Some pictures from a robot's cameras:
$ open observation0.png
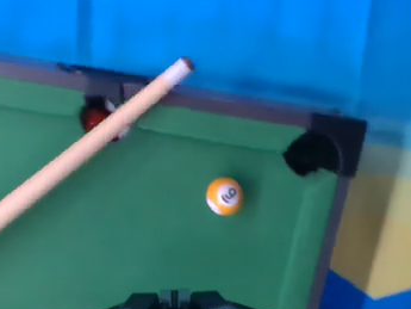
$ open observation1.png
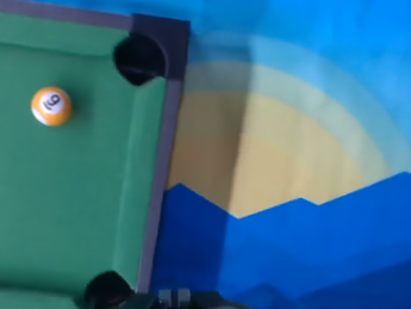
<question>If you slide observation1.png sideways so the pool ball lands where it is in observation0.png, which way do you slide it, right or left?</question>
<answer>right</answer>
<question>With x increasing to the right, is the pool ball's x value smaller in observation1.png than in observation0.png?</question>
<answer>yes</answer>
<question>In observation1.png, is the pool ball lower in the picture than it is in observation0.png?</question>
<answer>no</answer>
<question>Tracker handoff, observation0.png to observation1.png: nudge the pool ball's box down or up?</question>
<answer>up</answer>
